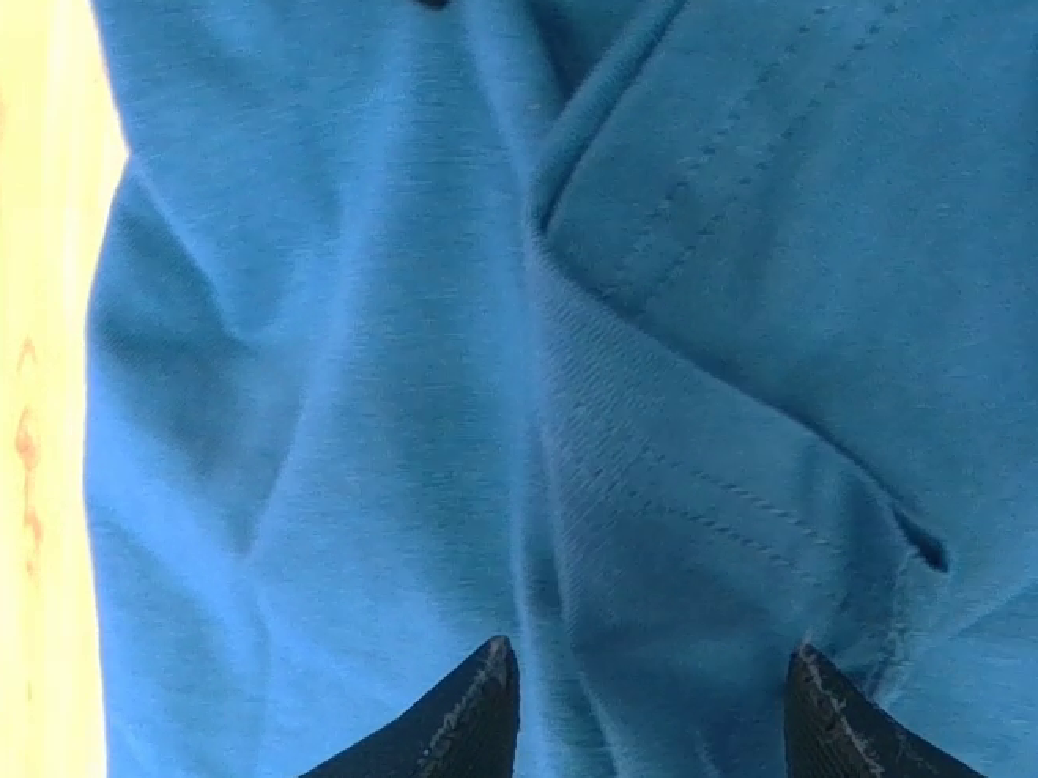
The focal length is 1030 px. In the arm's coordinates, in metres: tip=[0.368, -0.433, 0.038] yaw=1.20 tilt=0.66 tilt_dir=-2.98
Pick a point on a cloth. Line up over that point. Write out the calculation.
Cloth: at (999, 320)
Going straight down, the gripper lands at: (655, 656)
Gap right in the picture ~ 0.043 m
Gap up in the picture ~ 0.050 m
Picture right, in the arm's axes = (cos(yaw), sin(yaw)) = (cos(1.20), sin(1.20)) = (0.362, 0.932)
Picture up, in the arm's axes = (-sin(yaw), cos(yaw)) = (-0.932, 0.362)
Move = gap right * picture right + gap up * picture up = 0.043 * (0.362, 0.932) + 0.050 * (-0.932, 0.362) = (-0.031, 0.058) m
New position = tip + move = (0.368, -0.433) + (-0.031, 0.058) = (0.337, -0.375) m
Distance to move = sqrt((-0.031)**2 + 0.058**2) = 0.066 m
Lined up to begin with (within 0.02 m)? 0.066 >= 0.02, so no
